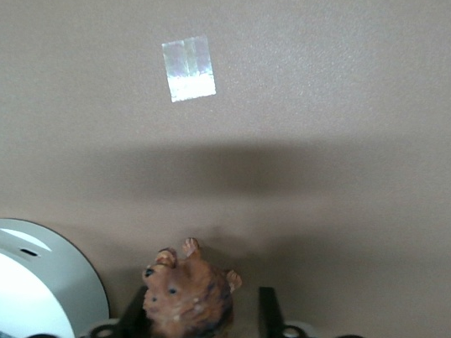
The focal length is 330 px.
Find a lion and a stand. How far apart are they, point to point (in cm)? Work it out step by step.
Lion: pixel (188, 299), depth ≈ 11.8 cm
Stand: pixel (23, 287), depth ≈ 15.7 cm
Gap across the image ≈ 8.5 cm
Depth gap = 15.7 − 11.8 = 3.9 cm
Straight-line distance = √(gap across the image² + depth gap²) = √(8.5² + 3.9²) = 9.4 cm
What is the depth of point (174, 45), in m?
0.164
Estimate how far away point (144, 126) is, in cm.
17.2
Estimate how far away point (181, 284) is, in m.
0.120
